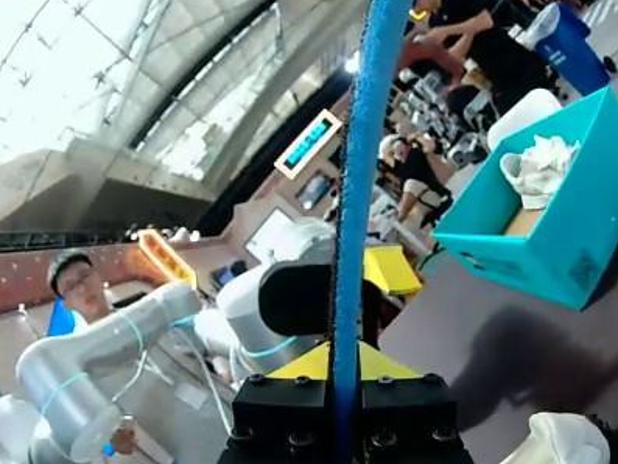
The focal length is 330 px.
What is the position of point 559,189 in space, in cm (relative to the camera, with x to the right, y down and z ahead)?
(28.8, -4.9, 29.6)

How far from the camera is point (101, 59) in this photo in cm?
367.0

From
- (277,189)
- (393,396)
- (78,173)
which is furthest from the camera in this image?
(277,189)

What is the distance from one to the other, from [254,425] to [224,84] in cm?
708.5

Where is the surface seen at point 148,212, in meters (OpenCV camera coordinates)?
(-3.464, -0.395, 6.464)

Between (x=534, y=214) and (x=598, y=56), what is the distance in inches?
129.21

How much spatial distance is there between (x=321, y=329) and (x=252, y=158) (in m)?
7.730

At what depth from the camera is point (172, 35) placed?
4382 mm

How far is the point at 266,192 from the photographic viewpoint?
7.564m

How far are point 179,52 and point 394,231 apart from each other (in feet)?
15.794

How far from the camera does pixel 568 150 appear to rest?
15.66 inches

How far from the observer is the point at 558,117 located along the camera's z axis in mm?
427

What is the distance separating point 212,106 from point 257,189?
2.232 m

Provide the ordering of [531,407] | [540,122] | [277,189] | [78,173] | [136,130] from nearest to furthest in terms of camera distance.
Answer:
1. [531,407]
2. [540,122]
3. [78,173]
4. [136,130]
5. [277,189]

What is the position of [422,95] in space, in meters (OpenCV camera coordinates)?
(1.594, -1.961, 4.213)

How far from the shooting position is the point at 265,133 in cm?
752.1

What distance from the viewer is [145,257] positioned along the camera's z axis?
490.8 centimetres

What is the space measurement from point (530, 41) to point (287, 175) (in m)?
5.914

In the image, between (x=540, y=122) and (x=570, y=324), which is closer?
(x=570, y=324)

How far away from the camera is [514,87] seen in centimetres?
164.2

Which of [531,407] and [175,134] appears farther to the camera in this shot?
[175,134]

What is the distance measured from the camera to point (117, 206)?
5525 mm

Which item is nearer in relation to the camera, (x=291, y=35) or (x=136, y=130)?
(x=136, y=130)
